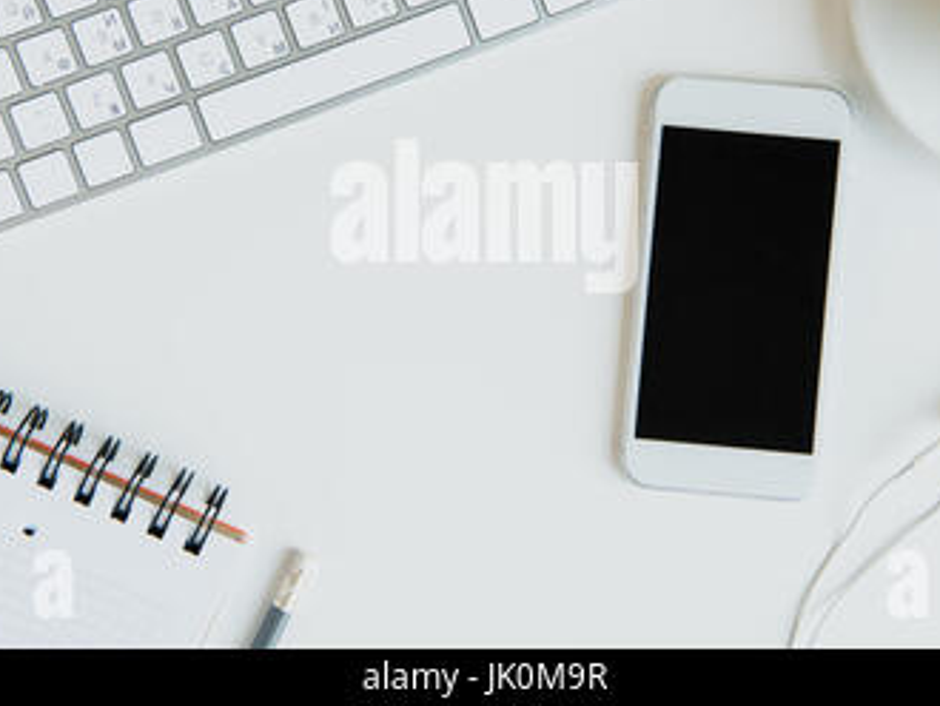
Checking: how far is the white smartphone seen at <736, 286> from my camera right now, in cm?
about 63.1 cm
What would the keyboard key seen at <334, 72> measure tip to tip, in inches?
about 3.6 in
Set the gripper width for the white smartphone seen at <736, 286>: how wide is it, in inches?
about 2.5 in
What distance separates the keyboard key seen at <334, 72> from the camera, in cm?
about 61.6 cm
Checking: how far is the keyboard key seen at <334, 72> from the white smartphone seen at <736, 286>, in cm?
about 15.3 cm
